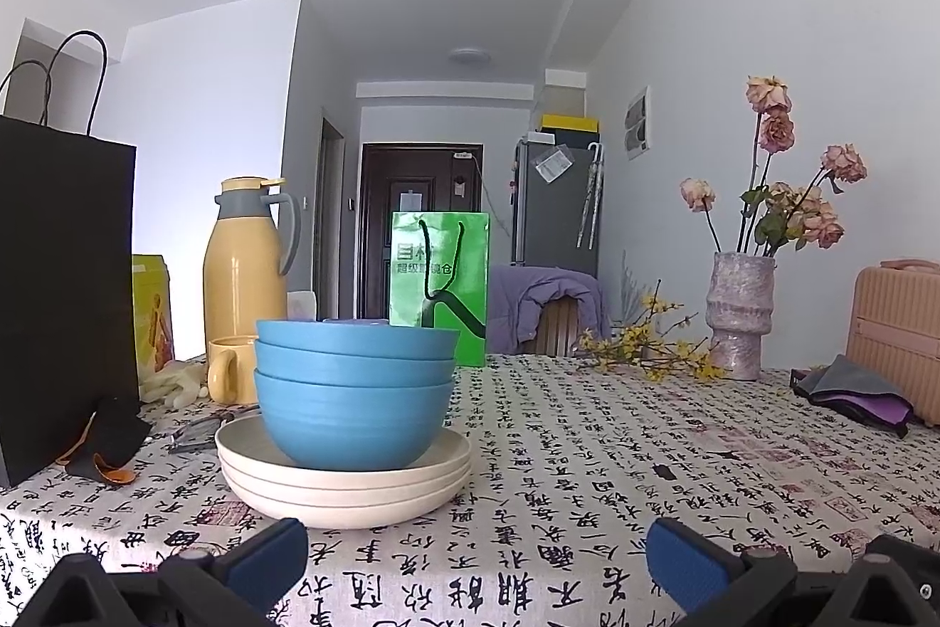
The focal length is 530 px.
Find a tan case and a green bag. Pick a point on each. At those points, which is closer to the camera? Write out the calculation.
Tan case: at (926, 327), depth ≈ 61.5 cm
Green bag: at (439, 253), depth ≈ 90.5 cm
Compare the depths: 61.5 < 90.5
Answer: tan case
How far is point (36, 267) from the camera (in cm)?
35.2
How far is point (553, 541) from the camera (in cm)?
34.2
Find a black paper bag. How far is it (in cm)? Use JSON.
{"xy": [32, 294], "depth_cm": 35.0}
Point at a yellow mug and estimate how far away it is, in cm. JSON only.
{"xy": [230, 356], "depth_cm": 59.9}
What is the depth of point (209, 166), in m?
2.750
